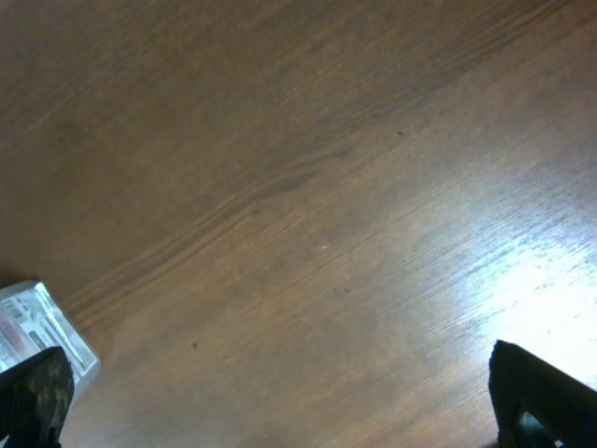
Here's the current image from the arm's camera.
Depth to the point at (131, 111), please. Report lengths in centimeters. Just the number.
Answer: 34.7
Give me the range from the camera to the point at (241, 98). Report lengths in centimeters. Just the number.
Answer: 34.9
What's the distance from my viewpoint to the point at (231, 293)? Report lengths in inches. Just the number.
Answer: 14.7
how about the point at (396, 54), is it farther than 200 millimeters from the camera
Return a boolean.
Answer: True
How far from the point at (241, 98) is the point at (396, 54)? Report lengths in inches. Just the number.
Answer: 5.4
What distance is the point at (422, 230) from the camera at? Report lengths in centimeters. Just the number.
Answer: 37.0
